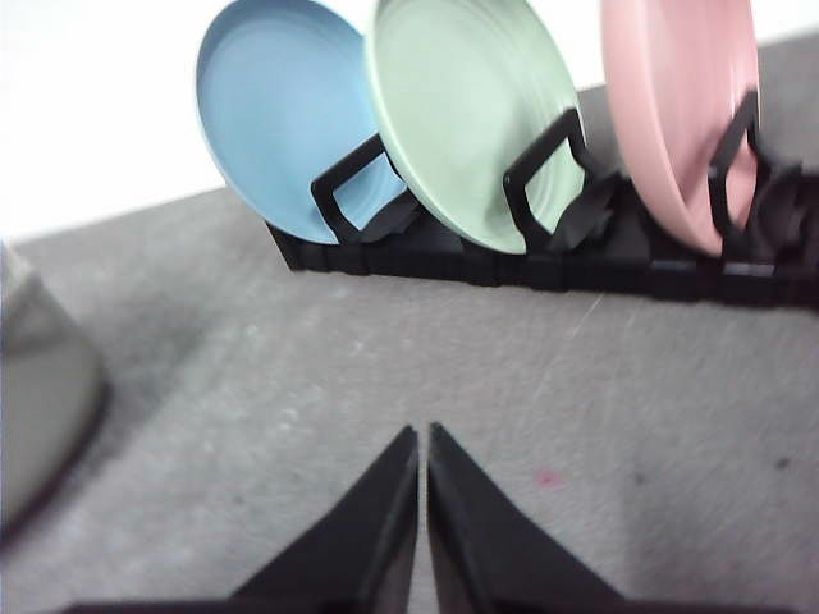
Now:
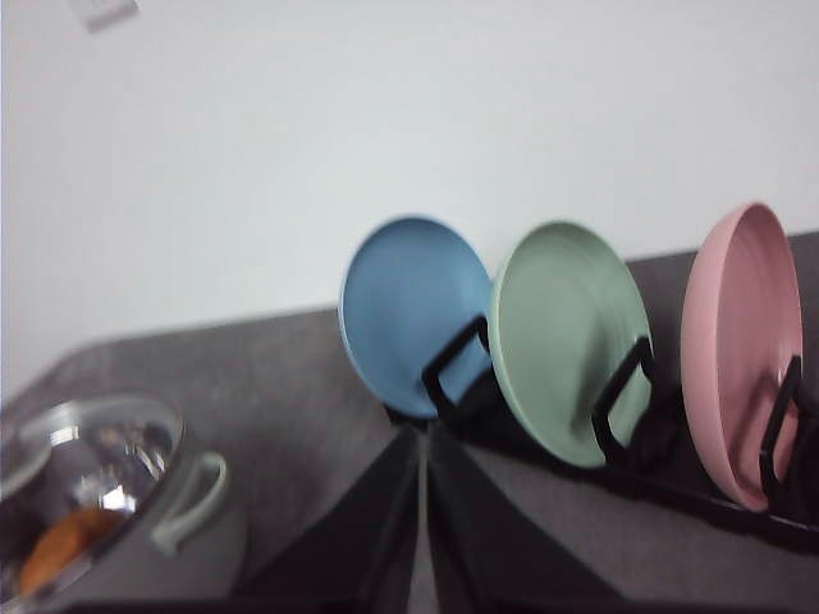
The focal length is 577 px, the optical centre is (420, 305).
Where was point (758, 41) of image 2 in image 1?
out of view
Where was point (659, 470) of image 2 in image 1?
[593, 257]
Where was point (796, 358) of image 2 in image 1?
[752, 92]
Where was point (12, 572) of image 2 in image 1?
out of view
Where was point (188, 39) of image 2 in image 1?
out of view
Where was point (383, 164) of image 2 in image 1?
out of view
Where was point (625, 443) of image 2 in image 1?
[550, 227]
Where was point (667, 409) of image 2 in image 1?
[603, 194]
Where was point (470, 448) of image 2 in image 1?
[377, 276]
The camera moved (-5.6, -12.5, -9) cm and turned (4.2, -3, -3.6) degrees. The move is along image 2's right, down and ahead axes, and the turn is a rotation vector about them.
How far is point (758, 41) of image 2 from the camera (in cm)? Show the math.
Same point in image 1: out of view, so can't triangulate
Depth by eye ≈ 61.1 cm
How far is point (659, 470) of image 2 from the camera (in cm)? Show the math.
Same point in image 1: (593, 257)
Lens distortion: small
Corrected for the turn = (593, 257) rotated by (-4.2, 3, 3.6) degrees = (627, 311)
Disparity in y = 311 - 470 = -159 px
Pixels from centre = 311 - 305 = 6 px
Depth = (focal length · move down - pixels from centre · move ahead) / disparity = (577 · (-12.5) - 6 · (-9)) / (-159) = (-7212.5 - (-54)) / (-159) = -7158.5 / (-159) = 45.0 cm
